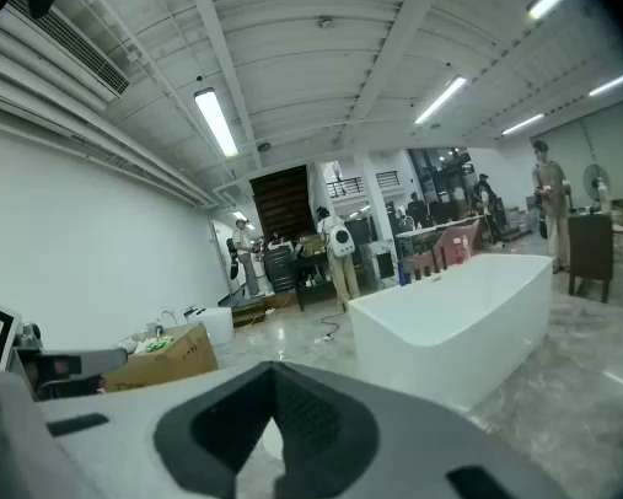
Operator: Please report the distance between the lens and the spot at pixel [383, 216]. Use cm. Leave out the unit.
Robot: 365.4
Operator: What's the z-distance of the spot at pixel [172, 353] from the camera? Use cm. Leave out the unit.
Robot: 79.5
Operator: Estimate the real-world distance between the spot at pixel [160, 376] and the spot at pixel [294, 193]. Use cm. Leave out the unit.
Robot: 423.4
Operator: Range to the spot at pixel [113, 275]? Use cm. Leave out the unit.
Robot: 110.5
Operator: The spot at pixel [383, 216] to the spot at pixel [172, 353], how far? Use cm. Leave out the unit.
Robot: 383.6
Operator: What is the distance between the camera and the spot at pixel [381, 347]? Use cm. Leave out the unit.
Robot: 88.5
